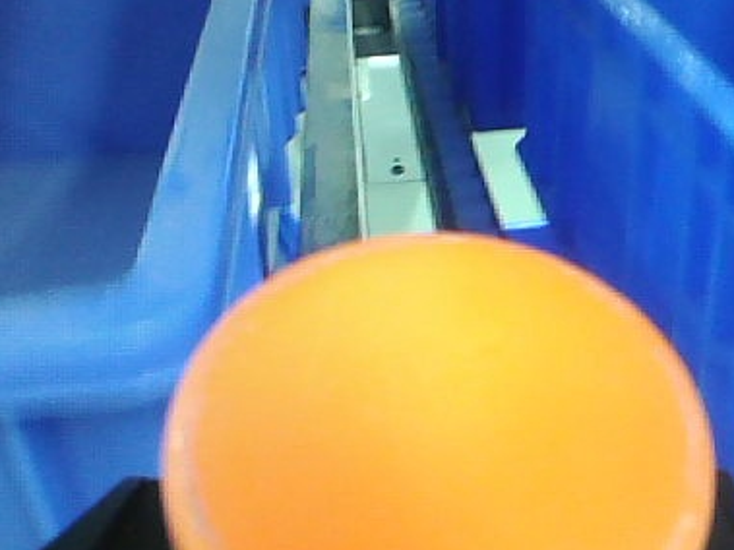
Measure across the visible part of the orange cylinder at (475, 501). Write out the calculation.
Physical span ≈ 4.6 cm
Edges: (163, 501), (713, 501)
Span in pixels = 713 − 163 = 550 px
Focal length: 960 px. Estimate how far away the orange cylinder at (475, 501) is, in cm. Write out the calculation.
Distance = focal length × physical span / span in pixels = 960 × 4.6 / 550 = 8.0 cm
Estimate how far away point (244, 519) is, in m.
0.078
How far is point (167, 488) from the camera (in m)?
0.083
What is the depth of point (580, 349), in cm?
8.9
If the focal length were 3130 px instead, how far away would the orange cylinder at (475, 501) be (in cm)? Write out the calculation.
Distance = focal length × physical span / span in pixels = 3130 × 4.6 / 550 = 26.2 cm
